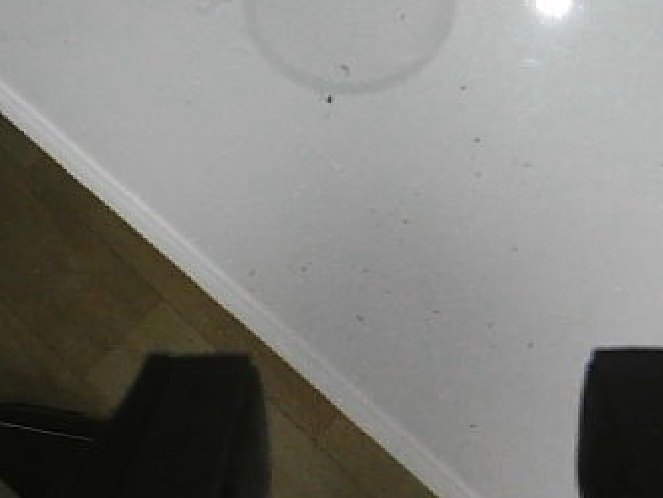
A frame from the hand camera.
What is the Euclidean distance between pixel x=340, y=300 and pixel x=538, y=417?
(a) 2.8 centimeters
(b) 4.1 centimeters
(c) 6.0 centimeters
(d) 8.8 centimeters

d

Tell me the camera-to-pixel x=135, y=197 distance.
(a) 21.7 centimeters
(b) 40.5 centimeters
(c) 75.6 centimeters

b

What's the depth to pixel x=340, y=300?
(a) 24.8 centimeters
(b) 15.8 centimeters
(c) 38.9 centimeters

c

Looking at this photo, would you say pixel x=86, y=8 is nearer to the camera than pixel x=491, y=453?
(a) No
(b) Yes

a

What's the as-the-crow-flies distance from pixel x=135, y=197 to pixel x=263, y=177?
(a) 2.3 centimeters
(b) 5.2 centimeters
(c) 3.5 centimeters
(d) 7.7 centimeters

b

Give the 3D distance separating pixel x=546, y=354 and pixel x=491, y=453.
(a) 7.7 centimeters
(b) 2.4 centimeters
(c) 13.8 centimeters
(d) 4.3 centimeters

d

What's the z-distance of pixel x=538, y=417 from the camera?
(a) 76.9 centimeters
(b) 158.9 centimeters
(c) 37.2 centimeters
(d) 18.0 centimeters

c

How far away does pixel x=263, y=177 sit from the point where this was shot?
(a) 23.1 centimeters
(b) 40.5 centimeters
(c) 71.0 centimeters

b

